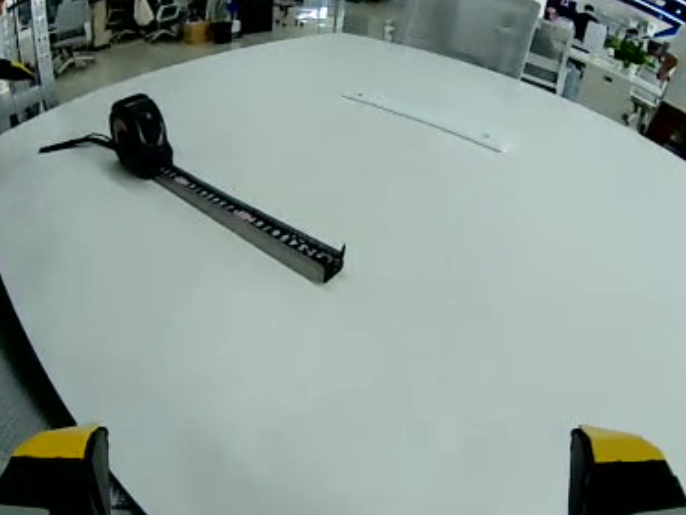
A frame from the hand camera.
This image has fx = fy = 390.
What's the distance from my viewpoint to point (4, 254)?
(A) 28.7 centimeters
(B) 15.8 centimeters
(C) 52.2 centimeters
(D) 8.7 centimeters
(A)
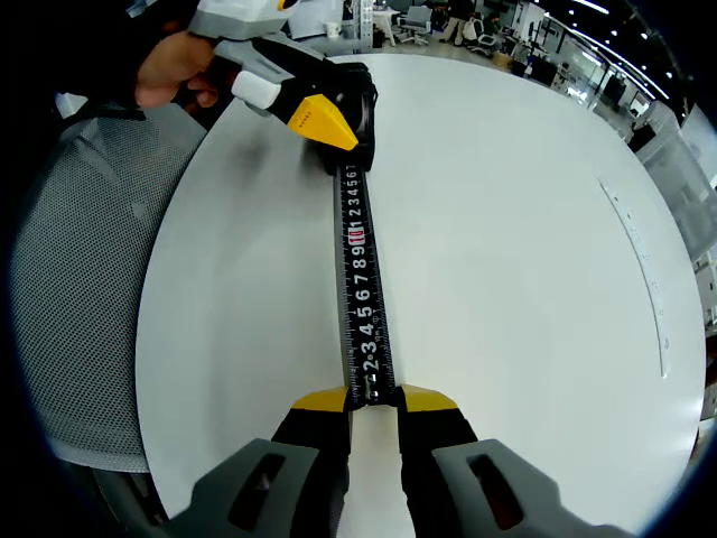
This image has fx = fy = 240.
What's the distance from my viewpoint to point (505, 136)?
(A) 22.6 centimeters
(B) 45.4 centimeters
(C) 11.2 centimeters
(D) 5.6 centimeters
(A)
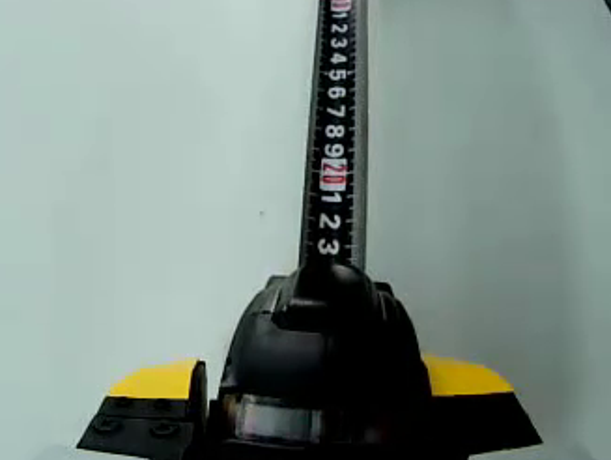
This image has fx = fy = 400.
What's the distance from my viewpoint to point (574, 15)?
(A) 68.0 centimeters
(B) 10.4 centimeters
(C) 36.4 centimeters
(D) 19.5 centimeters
(D)
